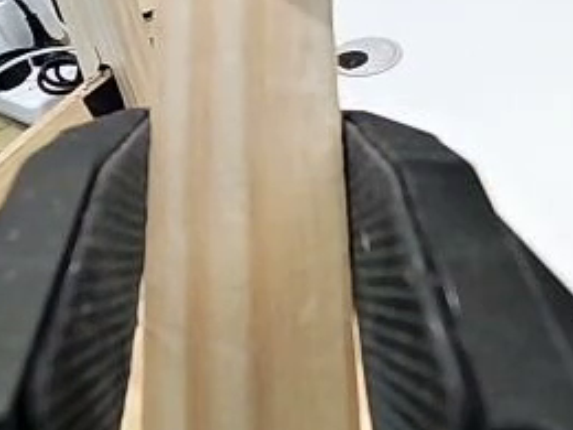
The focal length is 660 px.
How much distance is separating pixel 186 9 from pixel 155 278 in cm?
4.1

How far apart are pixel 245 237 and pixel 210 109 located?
0.019 m

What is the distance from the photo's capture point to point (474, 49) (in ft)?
1.660

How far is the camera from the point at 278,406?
9.2 cm

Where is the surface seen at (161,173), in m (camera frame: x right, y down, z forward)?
(-0.018, -0.006, 0.094)

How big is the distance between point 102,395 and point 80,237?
0.059ft

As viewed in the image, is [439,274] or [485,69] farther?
[485,69]

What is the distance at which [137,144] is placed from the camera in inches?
3.53

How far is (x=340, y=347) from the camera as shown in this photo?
0.307 feet

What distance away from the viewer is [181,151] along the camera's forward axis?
0.094 m

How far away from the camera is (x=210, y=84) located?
96 mm

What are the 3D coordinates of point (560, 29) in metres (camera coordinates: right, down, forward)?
(0.207, -0.140, 0.501)

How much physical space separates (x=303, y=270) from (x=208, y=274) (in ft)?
0.042

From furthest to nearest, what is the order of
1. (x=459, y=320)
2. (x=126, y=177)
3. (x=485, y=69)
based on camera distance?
(x=485, y=69), (x=126, y=177), (x=459, y=320)

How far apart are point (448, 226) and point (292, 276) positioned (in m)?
0.028

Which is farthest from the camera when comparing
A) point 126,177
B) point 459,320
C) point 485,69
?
point 485,69

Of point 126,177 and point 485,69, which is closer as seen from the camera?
point 126,177

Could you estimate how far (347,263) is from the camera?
0.308 feet

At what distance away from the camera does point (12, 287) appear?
6.2 cm

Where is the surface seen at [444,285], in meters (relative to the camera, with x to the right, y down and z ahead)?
(0.015, 0.006, 0.065)

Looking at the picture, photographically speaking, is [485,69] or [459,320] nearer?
[459,320]

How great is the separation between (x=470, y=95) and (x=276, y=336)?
406 millimetres

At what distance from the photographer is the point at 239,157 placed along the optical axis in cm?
9.3
